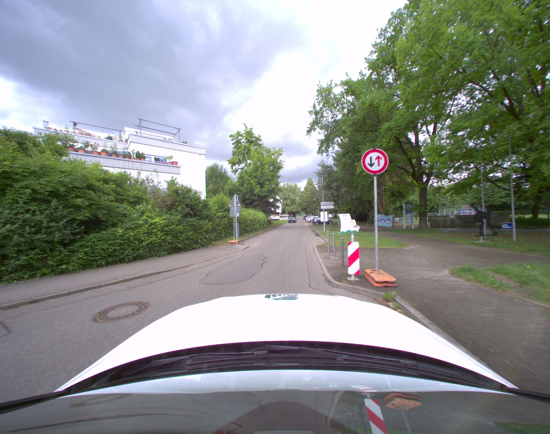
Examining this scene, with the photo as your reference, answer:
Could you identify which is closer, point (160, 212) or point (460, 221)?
point (160, 212)

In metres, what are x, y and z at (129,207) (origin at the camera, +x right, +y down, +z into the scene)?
(-5.82, -0.33, 8.02)

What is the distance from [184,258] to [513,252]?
14266 mm

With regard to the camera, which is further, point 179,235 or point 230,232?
point 230,232

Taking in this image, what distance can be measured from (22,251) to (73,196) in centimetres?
176

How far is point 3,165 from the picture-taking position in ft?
16.8

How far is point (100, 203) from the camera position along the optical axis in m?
6.67

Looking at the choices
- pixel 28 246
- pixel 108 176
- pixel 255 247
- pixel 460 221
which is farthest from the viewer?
pixel 460 221

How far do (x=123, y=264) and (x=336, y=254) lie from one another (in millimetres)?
7776

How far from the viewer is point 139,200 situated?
8.66 metres

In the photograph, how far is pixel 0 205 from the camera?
4960mm

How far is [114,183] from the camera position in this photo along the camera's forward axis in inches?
306

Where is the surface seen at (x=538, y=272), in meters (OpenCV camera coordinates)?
(5.54, 1.19, 4.39)

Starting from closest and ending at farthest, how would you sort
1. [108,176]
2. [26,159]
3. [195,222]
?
1. [26,159]
2. [108,176]
3. [195,222]

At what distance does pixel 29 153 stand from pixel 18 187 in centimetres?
201

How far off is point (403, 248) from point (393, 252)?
2.11 meters

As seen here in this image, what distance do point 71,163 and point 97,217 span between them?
6.19ft

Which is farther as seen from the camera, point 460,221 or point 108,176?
point 460,221

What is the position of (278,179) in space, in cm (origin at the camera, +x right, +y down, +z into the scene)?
(-4, -511, 2945)

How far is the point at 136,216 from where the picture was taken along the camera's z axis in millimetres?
7749

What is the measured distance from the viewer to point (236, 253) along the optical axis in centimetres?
939

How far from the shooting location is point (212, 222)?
467 inches

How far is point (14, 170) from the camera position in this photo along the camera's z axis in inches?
225
